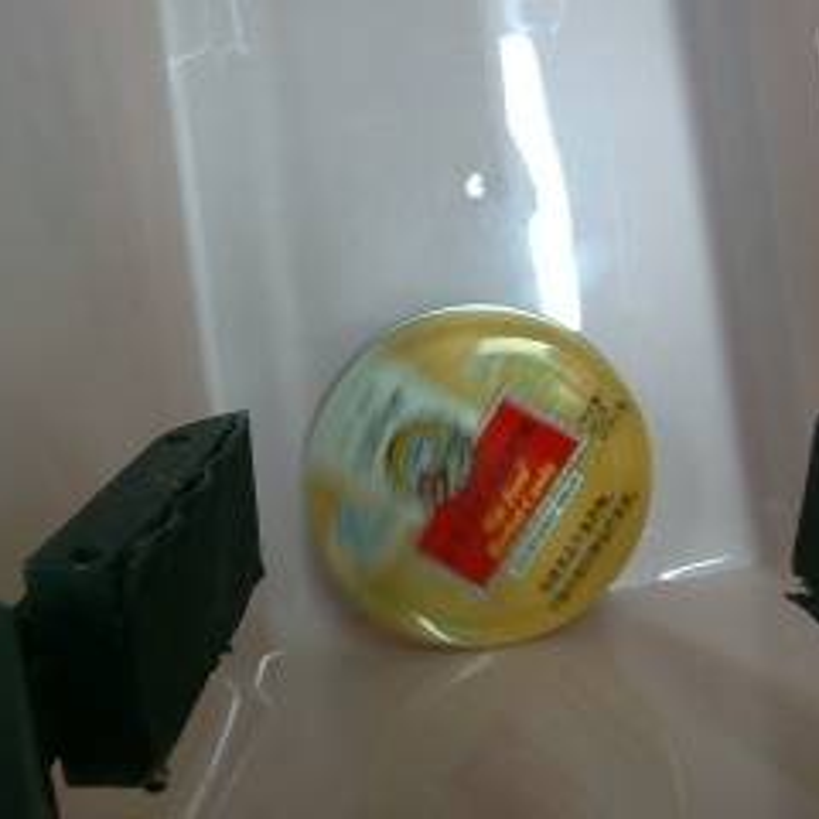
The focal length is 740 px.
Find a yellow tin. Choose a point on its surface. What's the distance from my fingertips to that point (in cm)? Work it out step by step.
Where the fingertips would meet: at (521, 452), depth ≈ 11.2 cm
Yellow tin: at (476, 462), depth ≈ 17.1 cm
Ahead = object depth − fingertip depth = 17.1 − 11.2 = 5.9 cm
Right of the fingertips ≈ -0.6 cm
Down from the fingertips ≈ 0.6 cm
Distance = √(ahead² + right² + down²) = √(5.9² + (-0.6)² + 0.6²) = 6.0 cm
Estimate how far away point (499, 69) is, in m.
0.180
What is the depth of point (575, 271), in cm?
17.9
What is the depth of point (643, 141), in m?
0.181
